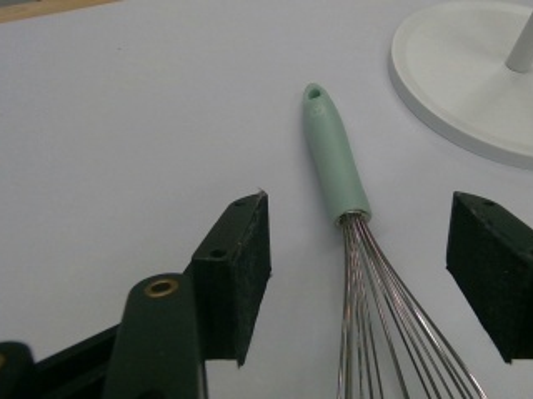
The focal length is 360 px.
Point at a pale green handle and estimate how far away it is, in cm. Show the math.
Position in the image: (325, 132)
Endpoints: (315, 159), (350, 148)
Apparent size = √((350 − 315)² + (159 − 148)²) = 37 px
Actual size ≈ 2.2 cm
Distance = focal length × actual size / apparent size = 360 × 2.2 / 37 = 21.4 cm
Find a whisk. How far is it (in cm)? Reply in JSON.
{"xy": [400, 361], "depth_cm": 16.9}
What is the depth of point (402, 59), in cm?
29.1
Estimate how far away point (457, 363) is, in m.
0.170
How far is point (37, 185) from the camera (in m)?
0.217
